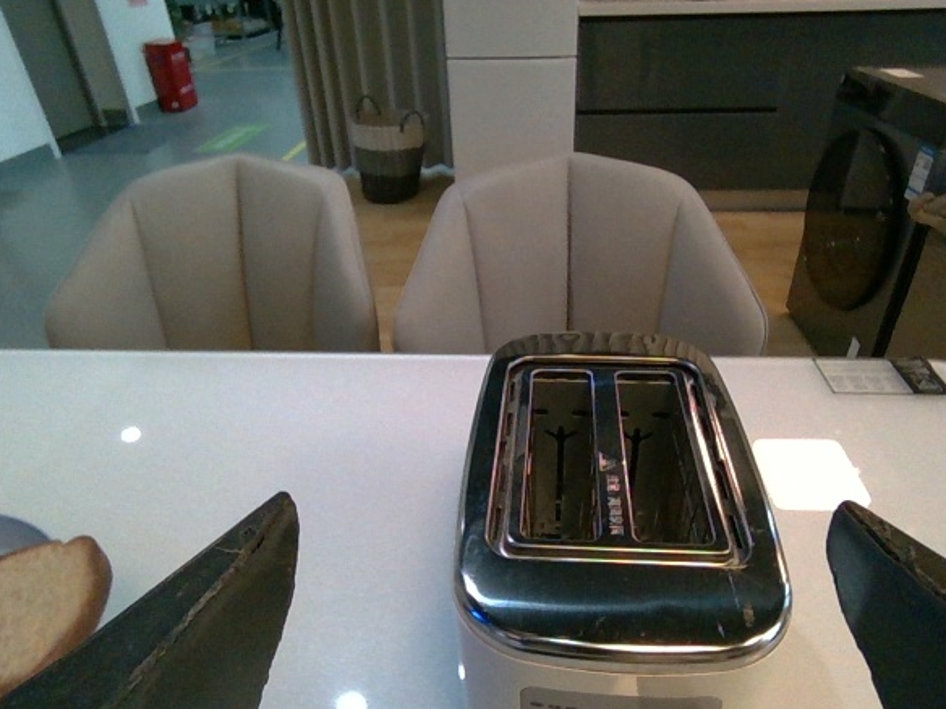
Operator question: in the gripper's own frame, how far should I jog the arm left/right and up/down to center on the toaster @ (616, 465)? right: 1.9 in, then down: 5.4 in
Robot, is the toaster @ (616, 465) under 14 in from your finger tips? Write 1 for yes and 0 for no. 1
